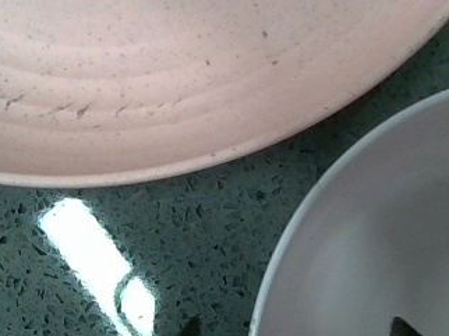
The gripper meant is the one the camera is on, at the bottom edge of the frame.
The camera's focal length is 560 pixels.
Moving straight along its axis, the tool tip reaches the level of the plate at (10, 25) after 7.9 cm.
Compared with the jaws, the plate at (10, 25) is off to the left.
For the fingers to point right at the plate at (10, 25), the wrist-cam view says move up.
